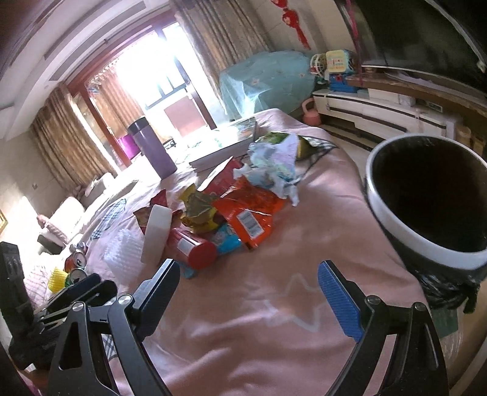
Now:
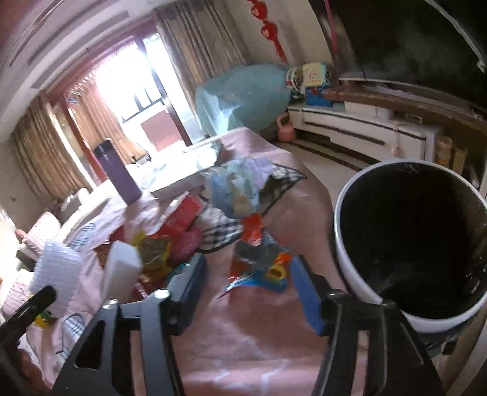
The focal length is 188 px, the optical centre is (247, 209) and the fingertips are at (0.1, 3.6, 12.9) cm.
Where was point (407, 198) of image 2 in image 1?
[427, 168]
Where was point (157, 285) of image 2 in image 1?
[205, 237]
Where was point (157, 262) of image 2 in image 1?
[204, 216]
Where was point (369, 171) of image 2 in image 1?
[393, 141]
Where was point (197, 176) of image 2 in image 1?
[236, 147]
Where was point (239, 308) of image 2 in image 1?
[285, 250]
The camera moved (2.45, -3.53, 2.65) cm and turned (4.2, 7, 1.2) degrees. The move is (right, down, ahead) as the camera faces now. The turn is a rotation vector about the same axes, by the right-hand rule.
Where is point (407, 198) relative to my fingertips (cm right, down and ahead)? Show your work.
Match in image 1: (427, 168)
Lens distortion: too large to triangulate
Depth ≈ 18.0 cm
Right of the camera ≈ 21.1 cm
Down from the camera ≈ -1.5 cm
From the fingertips = (right, down, depth) − fingertips = (21.1, -1.5, 18.0) − (0.1, 3.6, 12.9) = (21.0, -5.1, 5.1) cm
Between the fingers? no
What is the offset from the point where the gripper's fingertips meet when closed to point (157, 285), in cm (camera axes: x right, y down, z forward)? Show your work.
Match in image 1: (205, 237)
Lens distortion: too large to triangulate
Depth ≈ 18.7 cm
Right of the camera ≈ -10.5 cm
Down from the camera ≈ 8.8 cm
From the fingertips = (right, down, depth) − fingertips = (-10.5, 8.8, 18.7) − (0.1, 3.6, 12.9) = (-10.6, 5.2, 5.8) cm
Between the fingers? no
